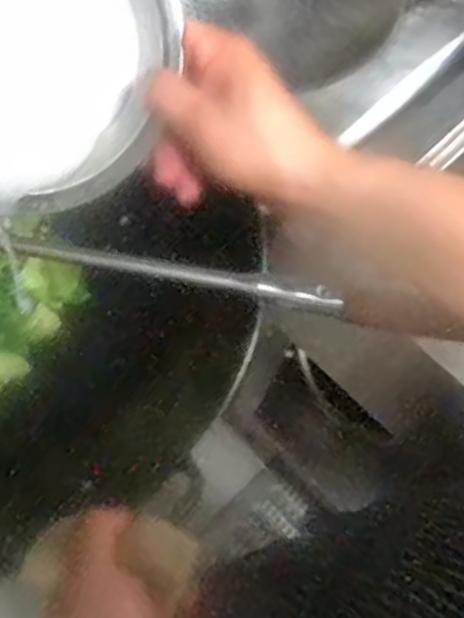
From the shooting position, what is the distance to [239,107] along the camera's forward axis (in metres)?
0.415

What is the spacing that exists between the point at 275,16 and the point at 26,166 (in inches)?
21.33

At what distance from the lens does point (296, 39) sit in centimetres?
91.5

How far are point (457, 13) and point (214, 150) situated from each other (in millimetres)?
643

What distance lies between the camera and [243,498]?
1.384 metres

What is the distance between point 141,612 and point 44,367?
0.952ft

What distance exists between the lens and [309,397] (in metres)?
1.195

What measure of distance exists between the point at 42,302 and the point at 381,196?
14.20 inches

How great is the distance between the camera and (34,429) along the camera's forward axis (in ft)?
2.137

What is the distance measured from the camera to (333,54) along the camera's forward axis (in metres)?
0.918

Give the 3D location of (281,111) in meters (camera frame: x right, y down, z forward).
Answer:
(0.028, -0.111, 0.423)

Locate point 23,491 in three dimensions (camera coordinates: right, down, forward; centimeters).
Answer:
(-17.1, 14.7, 63.4)

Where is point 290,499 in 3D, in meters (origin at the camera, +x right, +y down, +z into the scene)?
(0.099, 0.327, 1.397)

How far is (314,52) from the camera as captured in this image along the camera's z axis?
92.0 cm

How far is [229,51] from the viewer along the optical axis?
0.424 meters

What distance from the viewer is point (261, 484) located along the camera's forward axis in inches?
54.50
